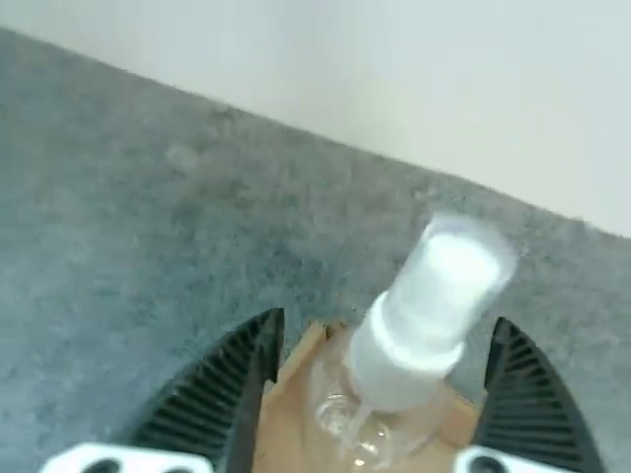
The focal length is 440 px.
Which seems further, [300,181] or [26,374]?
[300,181]

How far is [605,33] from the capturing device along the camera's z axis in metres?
0.190

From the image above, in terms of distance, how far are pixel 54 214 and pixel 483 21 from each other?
0.246 metres

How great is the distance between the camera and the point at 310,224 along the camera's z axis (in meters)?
0.257

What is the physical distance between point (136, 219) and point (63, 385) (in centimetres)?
9.3

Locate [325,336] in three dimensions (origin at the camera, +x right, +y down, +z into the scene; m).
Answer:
(0.000, 0.041, 0.185)

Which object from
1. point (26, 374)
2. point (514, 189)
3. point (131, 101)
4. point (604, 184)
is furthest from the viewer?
point (131, 101)

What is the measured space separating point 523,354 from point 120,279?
20.1cm

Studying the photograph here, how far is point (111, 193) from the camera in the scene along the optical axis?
0.858ft

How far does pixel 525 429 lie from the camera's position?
8.4cm

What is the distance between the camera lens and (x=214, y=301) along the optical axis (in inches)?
9.06

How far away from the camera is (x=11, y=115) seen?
289 mm

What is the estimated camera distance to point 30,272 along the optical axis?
0.233m

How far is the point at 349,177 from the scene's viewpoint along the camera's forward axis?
276 mm

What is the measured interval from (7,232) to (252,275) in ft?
0.454

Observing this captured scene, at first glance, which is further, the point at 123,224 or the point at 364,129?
the point at 364,129

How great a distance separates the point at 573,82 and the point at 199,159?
20.8cm

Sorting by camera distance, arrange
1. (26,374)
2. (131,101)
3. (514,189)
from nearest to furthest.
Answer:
1. (26,374)
2. (514,189)
3. (131,101)

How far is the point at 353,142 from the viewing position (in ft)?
0.946

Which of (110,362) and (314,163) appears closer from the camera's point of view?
(110,362)

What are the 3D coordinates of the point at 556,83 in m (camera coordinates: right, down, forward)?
(0.111, -0.074, 0.215)

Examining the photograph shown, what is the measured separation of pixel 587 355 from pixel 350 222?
140 millimetres

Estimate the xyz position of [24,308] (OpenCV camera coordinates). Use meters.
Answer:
(-0.151, 0.036, 0.223)
